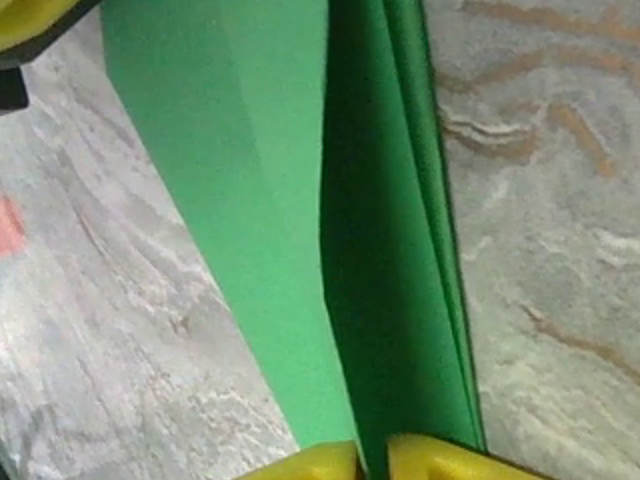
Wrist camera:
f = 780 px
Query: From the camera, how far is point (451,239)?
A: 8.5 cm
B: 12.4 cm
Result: A
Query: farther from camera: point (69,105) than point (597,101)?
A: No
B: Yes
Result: B
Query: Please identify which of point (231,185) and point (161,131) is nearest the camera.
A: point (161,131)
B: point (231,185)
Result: B
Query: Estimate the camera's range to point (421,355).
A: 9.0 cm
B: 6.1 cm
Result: A
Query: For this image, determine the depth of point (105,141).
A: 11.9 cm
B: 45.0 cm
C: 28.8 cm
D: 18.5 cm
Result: D
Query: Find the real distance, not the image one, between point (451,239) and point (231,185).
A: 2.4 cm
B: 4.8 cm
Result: B
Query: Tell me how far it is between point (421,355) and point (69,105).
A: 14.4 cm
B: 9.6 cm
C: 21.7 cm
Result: A
